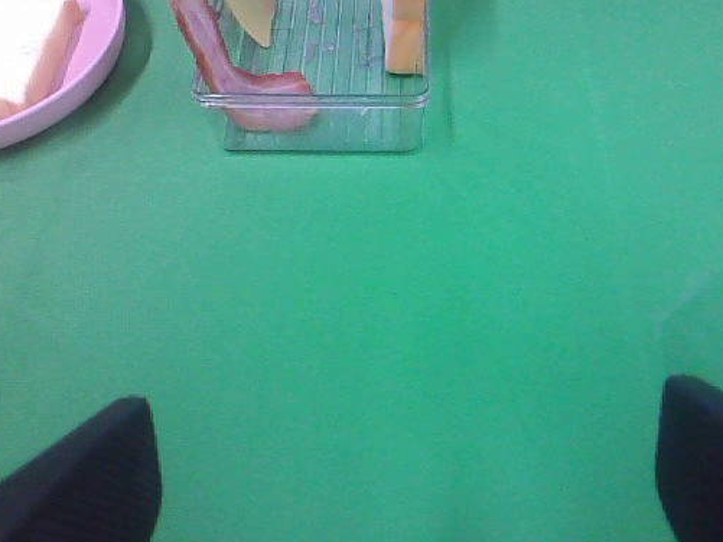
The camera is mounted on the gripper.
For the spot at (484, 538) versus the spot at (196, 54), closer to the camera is the spot at (484, 538).
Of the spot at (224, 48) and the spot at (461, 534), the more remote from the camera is the spot at (224, 48).
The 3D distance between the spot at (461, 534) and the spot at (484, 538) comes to 1.0 centimeters.
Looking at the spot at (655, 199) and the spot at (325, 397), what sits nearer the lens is the spot at (325, 397).
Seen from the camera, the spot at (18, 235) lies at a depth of 41.2 centimeters.
